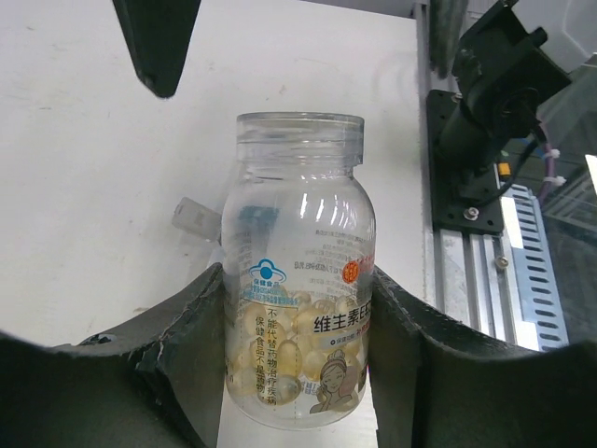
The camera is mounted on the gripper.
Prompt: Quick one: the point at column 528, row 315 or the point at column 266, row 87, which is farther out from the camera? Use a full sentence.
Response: Between the point at column 266, row 87 and the point at column 528, row 315, the more distant from the lens is the point at column 266, row 87.

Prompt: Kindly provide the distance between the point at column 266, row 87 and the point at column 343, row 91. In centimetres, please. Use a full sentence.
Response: The point at column 266, row 87 and the point at column 343, row 91 sit about 9.5 cm from each other.

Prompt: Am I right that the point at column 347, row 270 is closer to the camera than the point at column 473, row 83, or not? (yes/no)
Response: yes

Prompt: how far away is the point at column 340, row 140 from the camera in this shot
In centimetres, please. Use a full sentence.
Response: Seen from the camera, the point at column 340, row 140 lies at a depth of 10.2 cm.

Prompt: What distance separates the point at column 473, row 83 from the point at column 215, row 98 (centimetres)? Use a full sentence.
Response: The Euclidean distance from the point at column 473, row 83 to the point at column 215, row 98 measures 27.2 cm.

